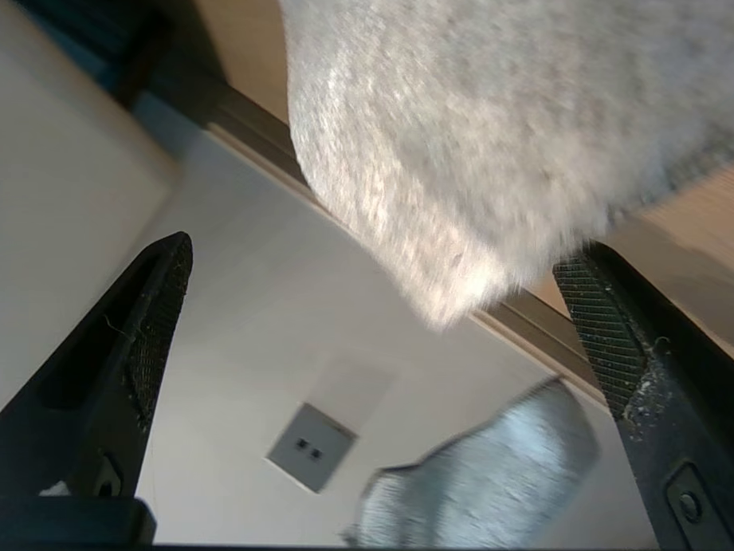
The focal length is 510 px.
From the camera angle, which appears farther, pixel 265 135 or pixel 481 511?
pixel 265 135

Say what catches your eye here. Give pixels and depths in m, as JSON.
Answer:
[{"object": "cloth", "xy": [485, 481], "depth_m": 0.402}, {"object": "wall socket", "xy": [312, 446], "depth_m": 0.692}]

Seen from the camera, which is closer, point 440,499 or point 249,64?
point 440,499

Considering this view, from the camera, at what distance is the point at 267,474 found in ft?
2.257

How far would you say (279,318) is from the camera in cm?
70.6

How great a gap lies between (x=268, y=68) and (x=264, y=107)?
0.136m

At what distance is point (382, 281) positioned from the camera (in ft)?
2.354

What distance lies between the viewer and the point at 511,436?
1.305 feet

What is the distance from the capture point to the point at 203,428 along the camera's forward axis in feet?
2.257

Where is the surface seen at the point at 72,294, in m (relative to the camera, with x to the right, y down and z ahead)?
(-0.369, 0.024, 0.619)

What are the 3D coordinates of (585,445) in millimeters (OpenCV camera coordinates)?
(162, 127, 394)

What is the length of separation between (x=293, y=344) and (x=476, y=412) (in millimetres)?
268

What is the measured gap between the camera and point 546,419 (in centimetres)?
38.9

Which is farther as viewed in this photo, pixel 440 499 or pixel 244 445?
pixel 244 445

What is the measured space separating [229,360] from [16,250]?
0.996 ft

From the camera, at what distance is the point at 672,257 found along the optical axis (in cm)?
40.2

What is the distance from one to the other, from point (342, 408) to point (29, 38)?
0.538 m

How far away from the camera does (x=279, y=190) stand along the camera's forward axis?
72.0 cm
